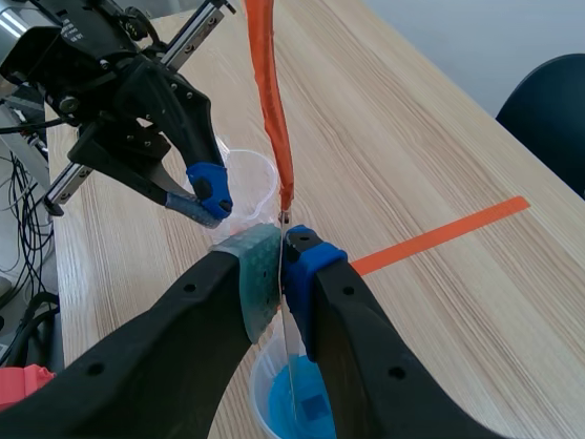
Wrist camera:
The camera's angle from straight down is 38 degrees.
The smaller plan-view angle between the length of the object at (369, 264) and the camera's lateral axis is 21 degrees.
